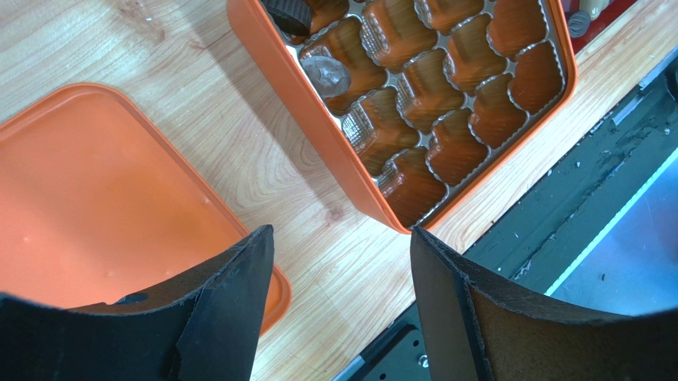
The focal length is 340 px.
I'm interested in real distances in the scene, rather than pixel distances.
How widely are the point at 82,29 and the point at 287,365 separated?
254 millimetres

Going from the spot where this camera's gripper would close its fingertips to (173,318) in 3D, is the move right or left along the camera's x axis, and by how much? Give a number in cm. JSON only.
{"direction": "left", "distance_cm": 3.0}

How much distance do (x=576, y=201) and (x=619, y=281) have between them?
0.508 feet

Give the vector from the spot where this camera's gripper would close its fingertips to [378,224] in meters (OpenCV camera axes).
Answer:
(0.029, 0.005, 0.126)

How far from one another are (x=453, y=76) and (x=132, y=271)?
0.259 meters

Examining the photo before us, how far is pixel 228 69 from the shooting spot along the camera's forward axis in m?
0.209

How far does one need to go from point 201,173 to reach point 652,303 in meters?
0.604

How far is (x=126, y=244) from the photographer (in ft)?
0.664

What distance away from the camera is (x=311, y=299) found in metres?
0.263

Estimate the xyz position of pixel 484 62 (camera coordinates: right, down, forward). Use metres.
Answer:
(0.101, -0.094, 0.244)

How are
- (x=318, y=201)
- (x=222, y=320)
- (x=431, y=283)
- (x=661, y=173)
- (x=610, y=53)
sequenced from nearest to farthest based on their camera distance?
1. (x=222, y=320)
2. (x=431, y=283)
3. (x=318, y=201)
4. (x=610, y=53)
5. (x=661, y=173)

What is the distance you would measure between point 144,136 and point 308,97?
99 millimetres

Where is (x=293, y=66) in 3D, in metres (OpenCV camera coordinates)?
(-0.025, -0.063, 0.170)

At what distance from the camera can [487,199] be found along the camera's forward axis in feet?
1.046

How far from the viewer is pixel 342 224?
262mm

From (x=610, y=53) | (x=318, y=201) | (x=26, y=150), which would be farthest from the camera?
(x=610, y=53)

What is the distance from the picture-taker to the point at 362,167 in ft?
0.633

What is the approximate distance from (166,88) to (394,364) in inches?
10.93

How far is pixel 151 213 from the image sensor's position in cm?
20.5

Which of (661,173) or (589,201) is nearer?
(589,201)

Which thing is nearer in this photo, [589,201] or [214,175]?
[214,175]

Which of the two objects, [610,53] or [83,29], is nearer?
[83,29]

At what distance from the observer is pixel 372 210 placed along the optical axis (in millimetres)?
231

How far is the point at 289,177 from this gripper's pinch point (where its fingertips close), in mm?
101

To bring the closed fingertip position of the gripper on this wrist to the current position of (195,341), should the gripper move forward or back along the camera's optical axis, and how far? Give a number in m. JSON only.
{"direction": "back", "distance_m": 0.079}

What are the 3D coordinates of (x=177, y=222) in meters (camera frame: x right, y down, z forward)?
(-0.103, 0.018, 0.211)

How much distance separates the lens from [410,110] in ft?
0.847
